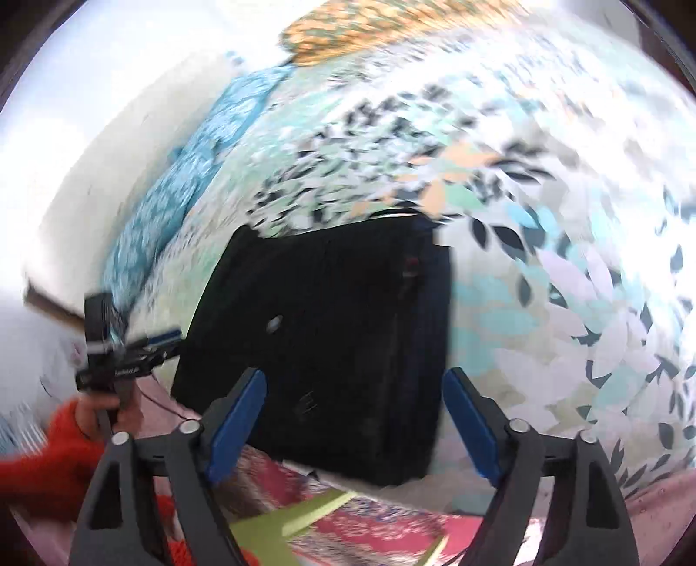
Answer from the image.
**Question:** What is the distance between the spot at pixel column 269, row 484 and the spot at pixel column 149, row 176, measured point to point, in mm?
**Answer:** It comes to 1289 mm.

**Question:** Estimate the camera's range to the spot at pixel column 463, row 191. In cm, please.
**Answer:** It's 24.3 cm away.

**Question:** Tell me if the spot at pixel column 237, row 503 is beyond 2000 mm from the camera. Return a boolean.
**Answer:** false

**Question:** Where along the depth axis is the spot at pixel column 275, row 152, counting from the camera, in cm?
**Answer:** 55.2 cm or so.

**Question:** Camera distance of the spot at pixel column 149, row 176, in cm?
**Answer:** Somewhere near 81.9 cm.

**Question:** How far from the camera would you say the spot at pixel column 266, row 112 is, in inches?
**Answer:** Close to 31.4 in.

